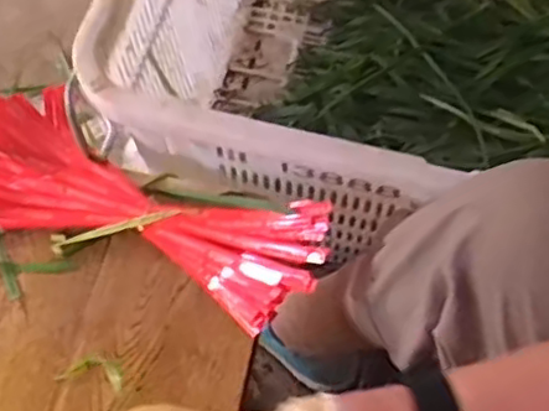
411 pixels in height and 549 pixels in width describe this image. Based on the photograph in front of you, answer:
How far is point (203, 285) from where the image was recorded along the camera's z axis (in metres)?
0.69

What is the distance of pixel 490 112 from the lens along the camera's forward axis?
94.4 centimetres

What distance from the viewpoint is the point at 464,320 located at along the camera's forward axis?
0.54 metres

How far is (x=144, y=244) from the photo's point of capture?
708mm

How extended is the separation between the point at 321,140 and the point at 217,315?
18.0 cm

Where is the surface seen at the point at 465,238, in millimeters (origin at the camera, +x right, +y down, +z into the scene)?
(125, 21, 510)

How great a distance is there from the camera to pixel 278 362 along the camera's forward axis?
0.92 meters

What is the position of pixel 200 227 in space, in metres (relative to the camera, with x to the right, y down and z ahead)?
(-0.067, 0.019, 0.696)

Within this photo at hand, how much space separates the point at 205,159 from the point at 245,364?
0.20m

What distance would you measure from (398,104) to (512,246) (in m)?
0.49

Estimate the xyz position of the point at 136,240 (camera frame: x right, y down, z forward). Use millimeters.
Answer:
(-126, 32, 710)

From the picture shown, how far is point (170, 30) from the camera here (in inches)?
34.14

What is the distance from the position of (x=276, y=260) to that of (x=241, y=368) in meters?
0.10

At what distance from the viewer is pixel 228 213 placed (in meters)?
0.70

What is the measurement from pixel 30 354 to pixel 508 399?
1.405 feet

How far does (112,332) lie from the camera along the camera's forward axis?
0.68 m

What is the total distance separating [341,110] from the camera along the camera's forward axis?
3.244 feet
